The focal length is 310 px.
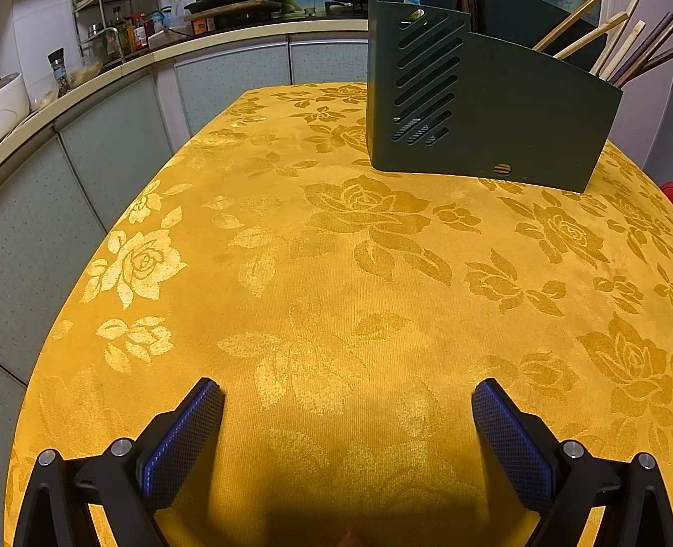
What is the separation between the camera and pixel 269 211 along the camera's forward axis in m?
0.193

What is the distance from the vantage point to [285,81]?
2.570ft

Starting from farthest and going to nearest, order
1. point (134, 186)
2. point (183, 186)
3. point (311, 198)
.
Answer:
point (134, 186) → point (183, 186) → point (311, 198)

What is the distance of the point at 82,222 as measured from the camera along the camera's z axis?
0.547 m

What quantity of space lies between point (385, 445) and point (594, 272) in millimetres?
175

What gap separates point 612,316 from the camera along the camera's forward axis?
129 millimetres

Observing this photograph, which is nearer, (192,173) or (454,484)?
(454,484)

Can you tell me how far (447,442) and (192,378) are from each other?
106 mm

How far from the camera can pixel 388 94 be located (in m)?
0.179

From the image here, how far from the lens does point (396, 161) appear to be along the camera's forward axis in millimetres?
217

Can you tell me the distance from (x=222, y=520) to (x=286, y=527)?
23mm

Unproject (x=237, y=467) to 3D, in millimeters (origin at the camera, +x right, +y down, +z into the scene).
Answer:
(-37, 69, 93)

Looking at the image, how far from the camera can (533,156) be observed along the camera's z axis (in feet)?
0.663

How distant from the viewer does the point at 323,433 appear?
103mm

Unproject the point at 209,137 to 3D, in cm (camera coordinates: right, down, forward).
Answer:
(-13.7, -14.9, 29.4)

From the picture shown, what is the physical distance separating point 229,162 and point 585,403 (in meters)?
0.295

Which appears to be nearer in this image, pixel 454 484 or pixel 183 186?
pixel 454 484

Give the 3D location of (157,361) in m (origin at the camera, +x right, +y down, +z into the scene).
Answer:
(-0.083, 0.039, 0.122)

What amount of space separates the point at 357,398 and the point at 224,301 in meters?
0.079

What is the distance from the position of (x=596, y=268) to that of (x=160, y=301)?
10.59 inches

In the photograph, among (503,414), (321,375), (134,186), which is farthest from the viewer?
(134,186)

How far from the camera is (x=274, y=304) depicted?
0.469ft

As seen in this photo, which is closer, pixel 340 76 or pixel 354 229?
pixel 354 229
